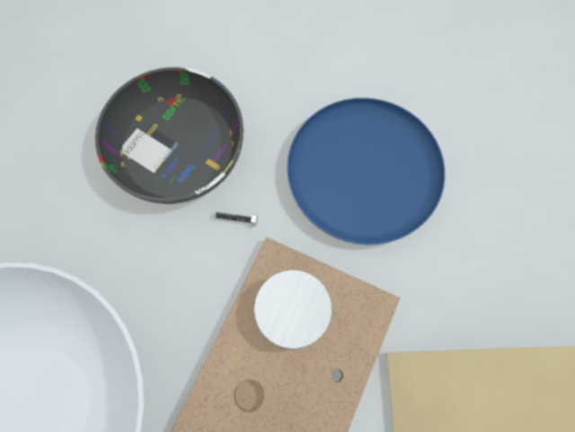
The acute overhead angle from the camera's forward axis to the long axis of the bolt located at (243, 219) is 82°.
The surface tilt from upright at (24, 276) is 23°.
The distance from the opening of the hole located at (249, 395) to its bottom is 0.010m.
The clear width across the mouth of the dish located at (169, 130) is 0.115m.
